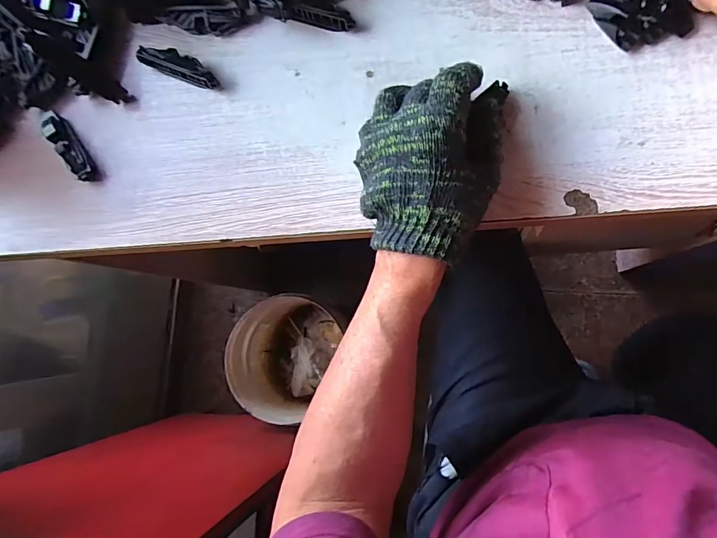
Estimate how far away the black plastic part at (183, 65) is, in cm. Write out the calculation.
Edge pixels: (138, 47), (220, 85)
True size ≈ 8.1 cm
Apparent size = √((220 − 138)² + (85 − 47)²) = 90 px
Focal length ≈ 430 px
Distance = focal length × true size ÷ apparent size = 430 × 8.1 ÷ 90 = 38.7 cm
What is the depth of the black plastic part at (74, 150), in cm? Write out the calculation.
Edge pixels: (43, 110), (96, 181)
True size ≈ 7.9 cm
Apparent size = √((96 − 43)² + (181 − 110)²) = 89 px
Distance = focal length × true size ÷ apparent size = 430 × 7.9 ÷ 89 = 38.2 cm
